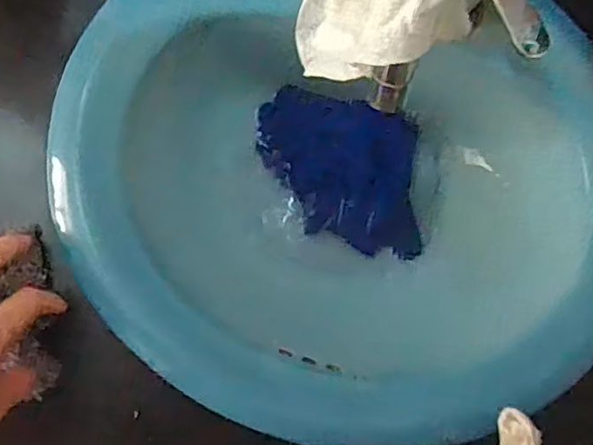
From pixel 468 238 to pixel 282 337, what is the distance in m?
0.215

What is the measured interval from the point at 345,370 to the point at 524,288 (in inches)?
6.87

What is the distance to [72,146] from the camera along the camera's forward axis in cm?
50.9

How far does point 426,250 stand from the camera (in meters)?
0.625

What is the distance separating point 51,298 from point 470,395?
32.3 centimetres

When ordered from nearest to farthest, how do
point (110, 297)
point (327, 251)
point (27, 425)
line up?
point (27, 425) < point (110, 297) < point (327, 251)

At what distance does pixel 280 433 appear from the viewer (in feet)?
1.687

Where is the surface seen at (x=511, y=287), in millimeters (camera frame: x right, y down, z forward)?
(190, 57, 554)

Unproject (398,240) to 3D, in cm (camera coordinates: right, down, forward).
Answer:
(10.2, 1.8, 62.4)

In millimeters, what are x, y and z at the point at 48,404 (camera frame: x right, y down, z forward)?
(-188, 138, 481)

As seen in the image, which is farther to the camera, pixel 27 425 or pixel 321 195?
pixel 321 195

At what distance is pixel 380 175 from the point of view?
620 mm

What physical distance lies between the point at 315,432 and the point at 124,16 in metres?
0.369

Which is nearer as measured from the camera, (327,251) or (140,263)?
(140,263)

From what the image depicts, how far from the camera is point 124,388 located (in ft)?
1.648

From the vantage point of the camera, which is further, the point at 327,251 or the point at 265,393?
the point at 327,251

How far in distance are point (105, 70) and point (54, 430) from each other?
11.12 inches

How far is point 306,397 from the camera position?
514mm

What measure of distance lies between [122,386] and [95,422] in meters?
0.033

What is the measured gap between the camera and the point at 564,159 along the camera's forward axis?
1.811 feet

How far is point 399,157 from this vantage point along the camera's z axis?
0.623 metres

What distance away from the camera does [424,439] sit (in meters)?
0.482

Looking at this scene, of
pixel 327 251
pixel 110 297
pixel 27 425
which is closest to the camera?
pixel 27 425
